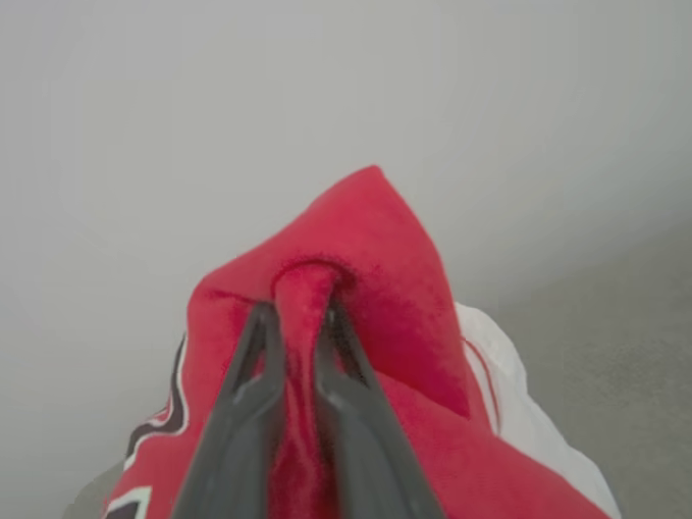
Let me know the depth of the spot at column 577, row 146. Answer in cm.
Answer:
~60.4 centimeters
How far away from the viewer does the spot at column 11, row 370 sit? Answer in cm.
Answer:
~54.9 centimeters
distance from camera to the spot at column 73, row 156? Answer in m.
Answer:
~0.430 meters
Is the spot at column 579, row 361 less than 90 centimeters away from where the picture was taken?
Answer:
yes
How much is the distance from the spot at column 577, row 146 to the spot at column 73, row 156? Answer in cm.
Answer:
~54.9 centimeters
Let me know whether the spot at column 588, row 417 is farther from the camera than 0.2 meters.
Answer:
yes
